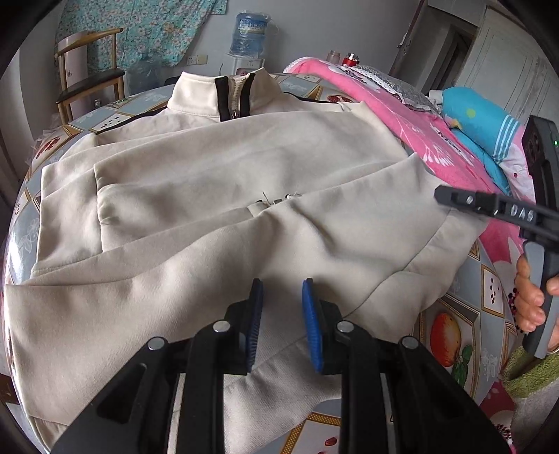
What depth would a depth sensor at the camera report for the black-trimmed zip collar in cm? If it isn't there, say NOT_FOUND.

22.4 centimetres.

